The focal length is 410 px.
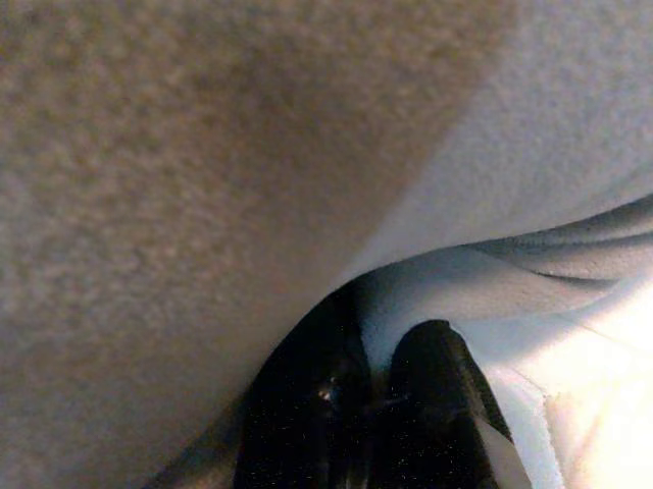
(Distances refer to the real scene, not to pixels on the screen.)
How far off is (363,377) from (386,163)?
1.40 inches

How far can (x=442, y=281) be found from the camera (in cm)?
7.8

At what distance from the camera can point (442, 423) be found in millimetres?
60

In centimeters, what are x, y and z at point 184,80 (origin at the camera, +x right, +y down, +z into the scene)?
(-1.8, -2.0, 5.1)

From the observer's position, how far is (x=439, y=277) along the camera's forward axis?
78 mm

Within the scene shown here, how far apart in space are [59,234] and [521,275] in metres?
0.08

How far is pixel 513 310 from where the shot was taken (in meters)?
0.08

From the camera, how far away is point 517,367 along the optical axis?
99 millimetres

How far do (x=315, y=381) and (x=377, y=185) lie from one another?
0.03 metres

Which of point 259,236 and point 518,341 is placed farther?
point 518,341

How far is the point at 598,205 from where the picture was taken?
6.7cm

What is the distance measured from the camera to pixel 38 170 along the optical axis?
0.164 ft

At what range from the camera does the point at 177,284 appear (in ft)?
0.18

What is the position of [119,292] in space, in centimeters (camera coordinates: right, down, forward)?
(-2.7, 0.7, 5.4)

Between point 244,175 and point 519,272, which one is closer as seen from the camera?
point 244,175

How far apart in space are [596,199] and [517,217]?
0.01 metres

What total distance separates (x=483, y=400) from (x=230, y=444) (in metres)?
0.04

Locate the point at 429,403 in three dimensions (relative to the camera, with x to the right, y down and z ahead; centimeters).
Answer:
(1.6, 2.5, 6.3)

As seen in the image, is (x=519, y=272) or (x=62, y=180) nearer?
(x=62, y=180)

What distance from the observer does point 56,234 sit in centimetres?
5.1
